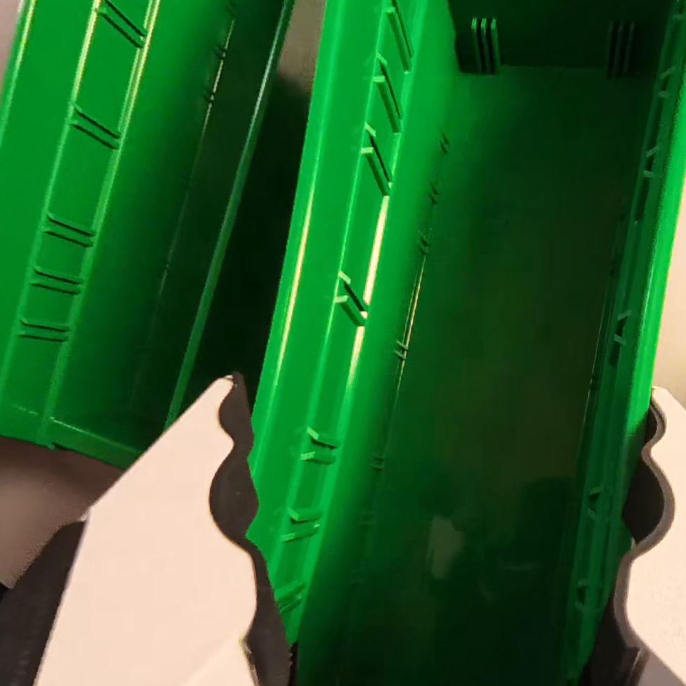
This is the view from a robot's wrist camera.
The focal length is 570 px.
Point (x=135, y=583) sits 78 millimetres from the camera.
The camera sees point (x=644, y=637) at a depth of 61 millimetres.
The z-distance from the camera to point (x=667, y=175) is 124 millimetres.
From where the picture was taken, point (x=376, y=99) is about 191 millimetres away.
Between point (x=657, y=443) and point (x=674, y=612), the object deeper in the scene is point (x=657, y=443).
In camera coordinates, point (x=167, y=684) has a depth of 64 millimetres.
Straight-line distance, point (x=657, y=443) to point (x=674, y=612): 39 millimetres.
